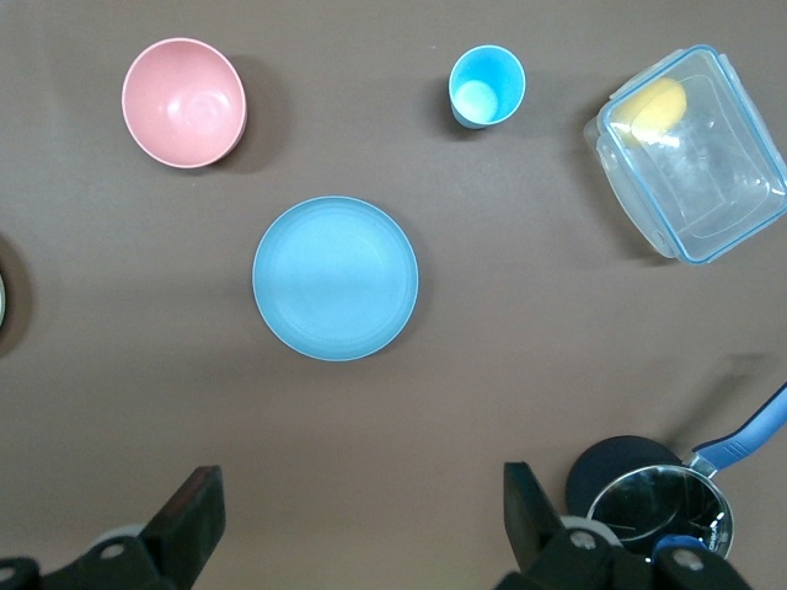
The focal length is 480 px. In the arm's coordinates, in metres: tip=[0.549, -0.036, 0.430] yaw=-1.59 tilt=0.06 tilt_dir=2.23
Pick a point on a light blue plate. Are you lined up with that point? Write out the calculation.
Light blue plate: at (335, 275)
Where the gripper would land: (400, 292)
Gap right in the image ~ -0.081 m
Gap up in the image ~ 0.019 m
Image right, in the arm's axes = (cos(yaw), sin(yaw)) = (cos(-1.59), sin(-1.59)) = (-0.019, -1.000)
Image up, in the arm's axes = (-sin(yaw), cos(yaw)) = (1.000, -0.019)
Move = gap right * image right + gap up * image up = -0.081 * (-0.019, -1.000) + 0.019 * (1.000, -0.019) = (0.021, 0.081) m
New position = tip + move = (0.549, -0.036) + (0.021, 0.081) = (0.570, 0.045) m
Distance to move = sqrt(0.021**2 + 0.081**2) = 0.084 m
Lined up (within 0.02 m)? 0.084 >= 0.02, so no
